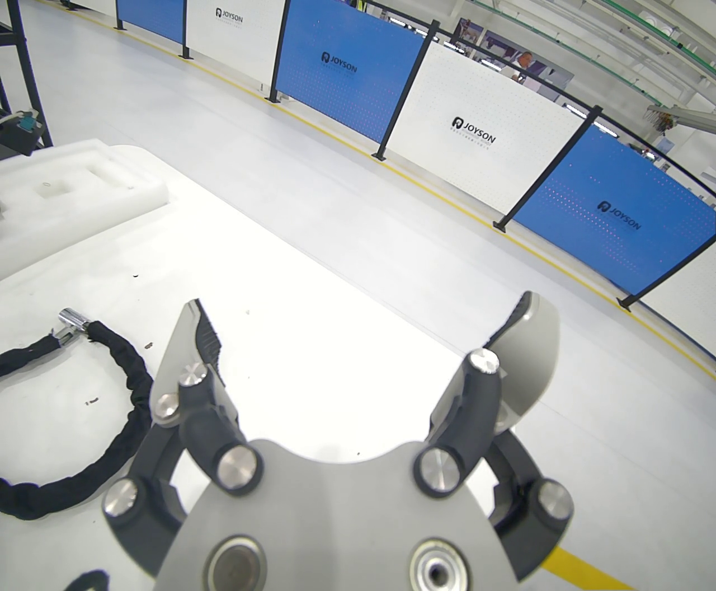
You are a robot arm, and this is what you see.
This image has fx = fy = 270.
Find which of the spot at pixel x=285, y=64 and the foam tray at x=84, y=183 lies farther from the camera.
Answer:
the spot at pixel x=285, y=64
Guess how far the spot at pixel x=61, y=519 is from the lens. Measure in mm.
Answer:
214 mm
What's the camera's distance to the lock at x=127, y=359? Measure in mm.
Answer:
310 mm
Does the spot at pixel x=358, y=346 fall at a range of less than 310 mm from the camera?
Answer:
no
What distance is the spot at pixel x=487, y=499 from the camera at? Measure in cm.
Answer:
34.4 cm
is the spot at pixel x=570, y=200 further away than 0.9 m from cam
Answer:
yes
